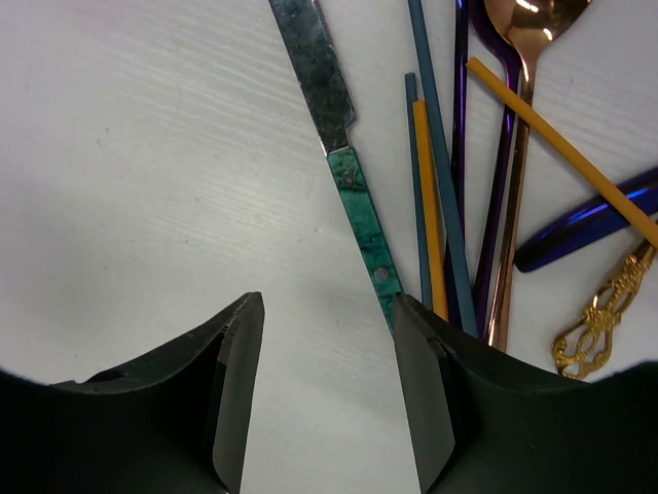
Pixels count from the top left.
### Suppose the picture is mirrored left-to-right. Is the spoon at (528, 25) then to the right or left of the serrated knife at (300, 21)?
left

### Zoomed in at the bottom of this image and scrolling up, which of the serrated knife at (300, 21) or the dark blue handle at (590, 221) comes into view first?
the dark blue handle

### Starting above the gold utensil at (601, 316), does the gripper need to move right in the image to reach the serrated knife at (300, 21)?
no

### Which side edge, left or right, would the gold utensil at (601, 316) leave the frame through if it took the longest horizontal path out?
left

